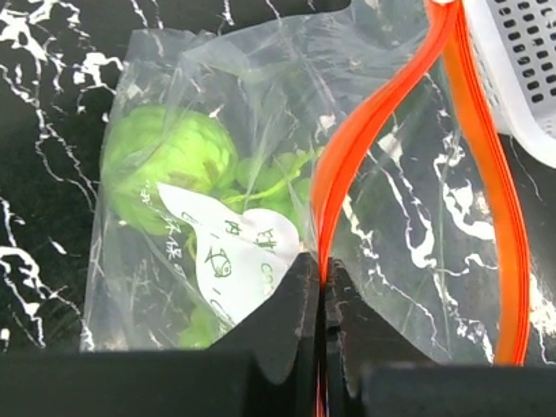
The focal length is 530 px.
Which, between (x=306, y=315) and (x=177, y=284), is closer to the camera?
(x=306, y=315)

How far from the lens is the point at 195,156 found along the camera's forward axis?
335mm

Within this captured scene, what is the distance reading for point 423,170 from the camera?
35.7 cm

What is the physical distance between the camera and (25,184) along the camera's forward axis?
13.40 inches

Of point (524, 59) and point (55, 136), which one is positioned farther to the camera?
point (524, 59)

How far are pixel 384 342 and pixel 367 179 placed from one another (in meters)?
0.27

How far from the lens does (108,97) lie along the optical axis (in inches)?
13.66

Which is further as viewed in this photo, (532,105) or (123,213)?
(532,105)

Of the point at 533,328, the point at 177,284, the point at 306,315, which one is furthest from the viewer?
the point at 533,328

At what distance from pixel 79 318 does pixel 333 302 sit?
0.27 metres

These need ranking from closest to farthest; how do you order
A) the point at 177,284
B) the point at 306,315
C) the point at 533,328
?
the point at 306,315
the point at 177,284
the point at 533,328

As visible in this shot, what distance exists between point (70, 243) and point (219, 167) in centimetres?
10.3

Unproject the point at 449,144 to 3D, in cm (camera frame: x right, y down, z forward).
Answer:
(12.0, -4.5, 36.0)

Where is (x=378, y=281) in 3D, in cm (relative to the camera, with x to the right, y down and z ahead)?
(6.8, 4.9, 35.0)

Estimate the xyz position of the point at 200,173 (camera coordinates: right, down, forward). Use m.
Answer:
(-0.047, -0.022, 0.334)

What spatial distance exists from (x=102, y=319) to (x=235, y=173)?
12.1cm

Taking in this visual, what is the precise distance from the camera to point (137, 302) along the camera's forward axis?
0.33 metres

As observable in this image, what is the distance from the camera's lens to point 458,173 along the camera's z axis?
1.177 ft

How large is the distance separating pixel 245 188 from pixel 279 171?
0.078 ft

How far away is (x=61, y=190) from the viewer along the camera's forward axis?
341mm

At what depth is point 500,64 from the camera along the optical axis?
0.841ft

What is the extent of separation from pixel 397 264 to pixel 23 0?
29.4 centimetres

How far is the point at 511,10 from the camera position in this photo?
367 mm
